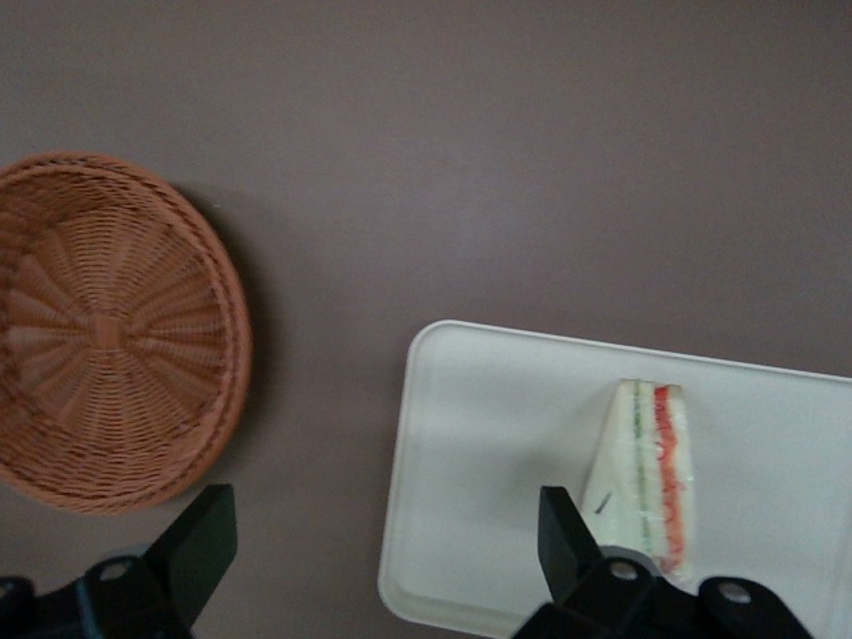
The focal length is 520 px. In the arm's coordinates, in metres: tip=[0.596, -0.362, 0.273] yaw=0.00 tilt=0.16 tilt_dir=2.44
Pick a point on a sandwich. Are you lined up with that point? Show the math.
Sandwich: at (646, 459)
Spot straight below the gripper: (453, 370)
Offset right in the image ~ 0.137 m
Offset up in the image ~ -0.054 m
Image right, in the arm's axes = (cos(yaw), sin(yaw)) = (cos(0.00), sin(0.00)) = (1.000, 0.000)
Image up, in the arm's axes = (-sin(yaw), cos(yaw)) = (0.000, 1.000)
Move = offset right * image right + offset up * image up = 0.137 * (1.000, 0.000) + (-0.054) * (0.000, 1.000) = (0.137, -0.054) m
Goal = tip + move = (0.596, -0.362) + (0.137, -0.054) = (0.733, -0.416) m
Length of the move = sqrt(0.137**2 + (-0.054)**2) = 0.147 m
Lined up (within 0.02 m)? 0.147 >= 0.02, so no
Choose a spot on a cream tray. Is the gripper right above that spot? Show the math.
Cream tray: at (493, 453)
Spot straight below the gripper: (453, 370)
Offset right in the image ~ 0.032 m
Offset up in the image ~ -0.070 m
Image right, in the arm's axes = (cos(yaw), sin(yaw)) = (cos(0.00), sin(0.00)) = (1.000, 0.000)
Image up, in the arm's axes = (-sin(yaw), cos(yaw)) = (0.000, 1.000)
Move = offset right * image right + offset up * image up = 0.032 * (1.000, 0.000) + (-0.070) * (0.000, 1.000) = (0.032, -0.070) m
Goal = tip + move = (0.596, -0.362) + (0.032, -0.070) = (0.628, -0.432) m
Length of the move = sqrt(0.032**2 + (-0.070)**2) = 0.077 m
Lined up (within 0.02 m)? 0.077 >= 0.02, so no
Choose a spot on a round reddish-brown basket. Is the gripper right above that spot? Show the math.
Round reddish-brown basket: at (107, 333)
Spot straight below the gripper: (453, 370)
Offset right in the image ~ -0.304 m
Offset up in the image ~ 0.032 m
Image right, in the arm's axes = (cos(yaw), sin(yaw)) = (cos(0.00), sin(0.00)) = (1.000, 0.000)
Image up, in the arm's axes = (-sin(yaw), cos(yaw)) = (0.000, 1.000)
Move = offset right * image right + offset up * image up = -0.304 * (1.000, 0.000) + 0.032 * (0.000, 1.000) = (-0.304, 0.032) m
Goal = tip + move = (0.596, -0.362) + (-0.304, 0.032) = (0.292, -0.330) m
Length of the move = sqrt((-0.304)**2 + 0.032**2) = 0.306 m
Lined up (within 0.02 m)? 0.306 >= 0.02, so no
